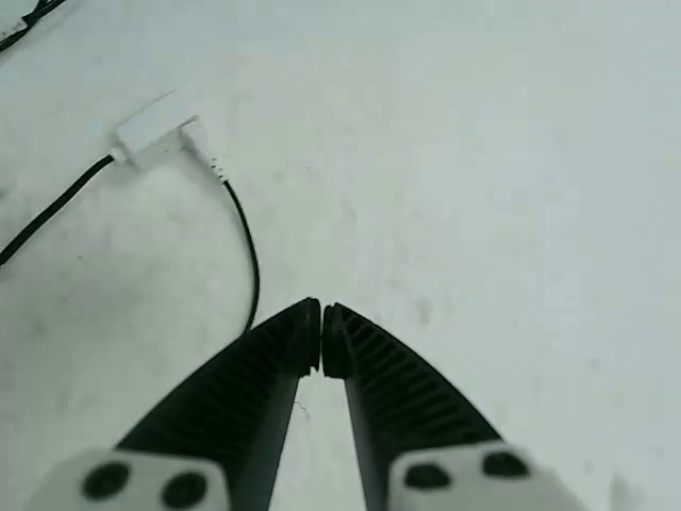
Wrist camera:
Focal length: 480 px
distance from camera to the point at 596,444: 28.4 cm.
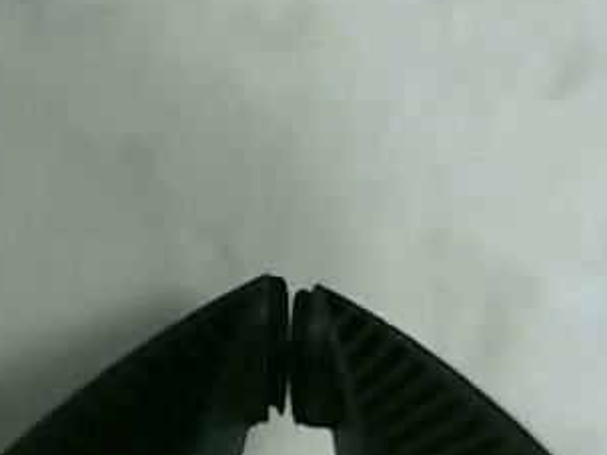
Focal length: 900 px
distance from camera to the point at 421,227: 13.5 cm.
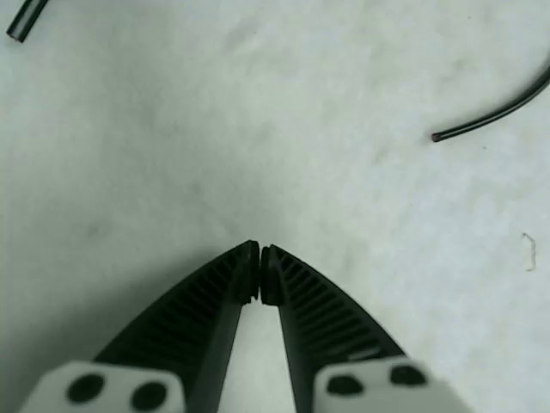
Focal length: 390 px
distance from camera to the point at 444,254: 13.7 cm.
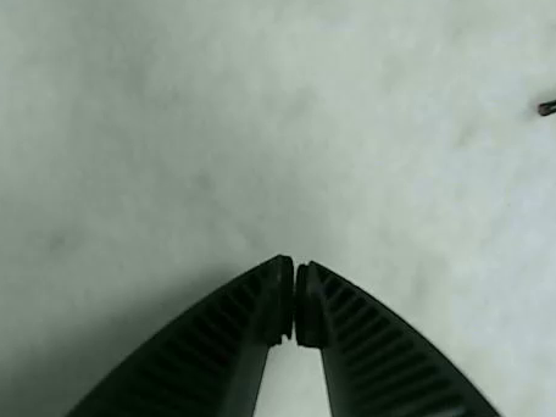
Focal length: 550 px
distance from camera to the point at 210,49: 13.8 cm.
